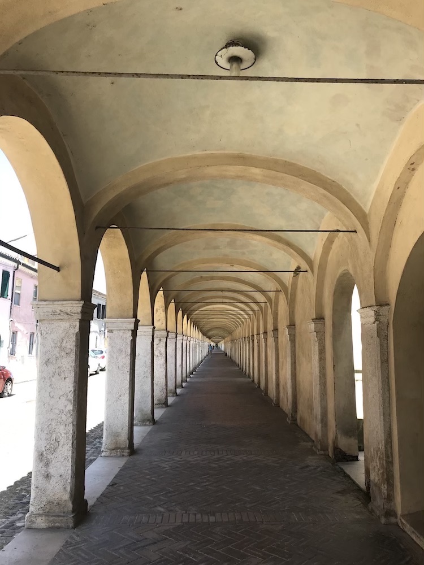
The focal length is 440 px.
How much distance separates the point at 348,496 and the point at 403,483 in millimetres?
1263

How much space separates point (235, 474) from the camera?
7773 millimetres

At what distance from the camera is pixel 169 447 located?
31.8 ft

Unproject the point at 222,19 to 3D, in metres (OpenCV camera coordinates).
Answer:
(0.10, -2.41, 4.02)

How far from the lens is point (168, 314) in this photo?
18.2 m

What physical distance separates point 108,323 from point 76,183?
3998 millimetres

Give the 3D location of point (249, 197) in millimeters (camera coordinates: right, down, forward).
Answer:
(736, -1692, 8734)

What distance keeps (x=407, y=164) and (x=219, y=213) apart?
477cm

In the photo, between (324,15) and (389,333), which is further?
(389,333)

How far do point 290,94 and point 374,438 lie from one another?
4.70 m

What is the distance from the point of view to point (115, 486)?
709cm

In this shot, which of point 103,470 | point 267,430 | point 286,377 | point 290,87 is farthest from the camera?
point 286,377

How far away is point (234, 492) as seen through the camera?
269 inches

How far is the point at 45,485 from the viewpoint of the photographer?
5648 mm

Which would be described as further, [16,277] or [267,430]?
[16,277]

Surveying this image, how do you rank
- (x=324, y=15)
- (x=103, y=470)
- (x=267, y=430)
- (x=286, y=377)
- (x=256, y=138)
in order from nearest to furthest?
(x=324, y=15) < (x=256, y=138) < (x=103, y=470) < (x=267, y=430) < (x=286, y=377)

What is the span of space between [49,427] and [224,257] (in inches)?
358

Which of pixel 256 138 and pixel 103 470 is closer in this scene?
pixel 256 138

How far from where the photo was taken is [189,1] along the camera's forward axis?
386 cm

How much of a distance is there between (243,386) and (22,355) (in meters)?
14.6

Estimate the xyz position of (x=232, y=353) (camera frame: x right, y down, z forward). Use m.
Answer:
(2.41, 8.34, 51.25)

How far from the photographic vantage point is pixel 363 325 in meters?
6.56

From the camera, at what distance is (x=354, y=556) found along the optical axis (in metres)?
4.83
